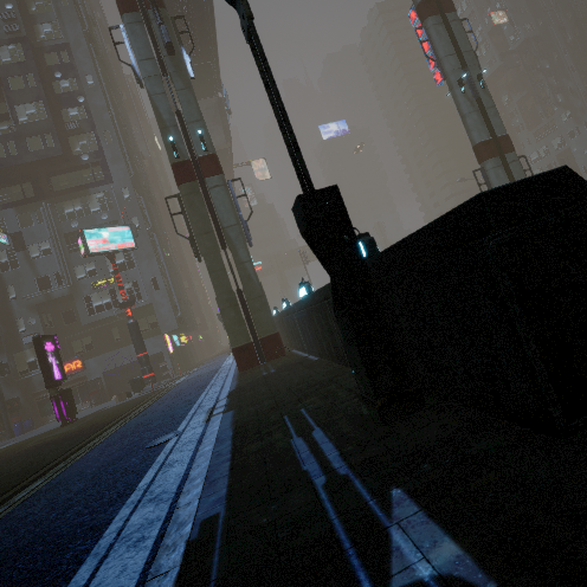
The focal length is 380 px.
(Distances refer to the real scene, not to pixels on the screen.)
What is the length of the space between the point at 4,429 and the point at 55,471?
1207 inches

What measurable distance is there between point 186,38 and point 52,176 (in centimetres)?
1796

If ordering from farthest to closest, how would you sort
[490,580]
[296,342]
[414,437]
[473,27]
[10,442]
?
1. [473,27]
2. [10,442]
3. [296,342]
4. [414,437]
5. [490,580]

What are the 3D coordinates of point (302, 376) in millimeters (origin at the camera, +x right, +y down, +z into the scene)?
(272, 2144, 10034)

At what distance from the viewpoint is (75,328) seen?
124 ft

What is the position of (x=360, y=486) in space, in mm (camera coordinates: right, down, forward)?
(591, 1659, 3345)

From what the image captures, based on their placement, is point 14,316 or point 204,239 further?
point 14,316

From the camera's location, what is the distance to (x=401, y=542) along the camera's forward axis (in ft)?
8.07

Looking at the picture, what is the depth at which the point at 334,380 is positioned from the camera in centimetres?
809

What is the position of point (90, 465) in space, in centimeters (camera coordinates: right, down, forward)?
(-441, 374, 891)

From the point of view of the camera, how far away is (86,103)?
3692 centimetres

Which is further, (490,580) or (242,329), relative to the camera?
(242,329)

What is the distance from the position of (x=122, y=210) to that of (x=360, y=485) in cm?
3811

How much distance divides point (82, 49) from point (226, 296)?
36.0 m

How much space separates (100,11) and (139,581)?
8384 cm

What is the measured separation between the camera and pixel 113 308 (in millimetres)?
35520

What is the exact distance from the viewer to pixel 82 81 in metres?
37.1

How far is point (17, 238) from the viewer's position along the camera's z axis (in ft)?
114

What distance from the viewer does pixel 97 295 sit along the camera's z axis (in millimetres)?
35515

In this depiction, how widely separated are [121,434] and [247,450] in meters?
7.85

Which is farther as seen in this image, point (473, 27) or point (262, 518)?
point (473, 27)

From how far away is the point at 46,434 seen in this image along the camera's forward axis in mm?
21937

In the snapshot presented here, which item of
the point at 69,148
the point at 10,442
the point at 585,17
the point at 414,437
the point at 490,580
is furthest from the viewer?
the point at 585,17
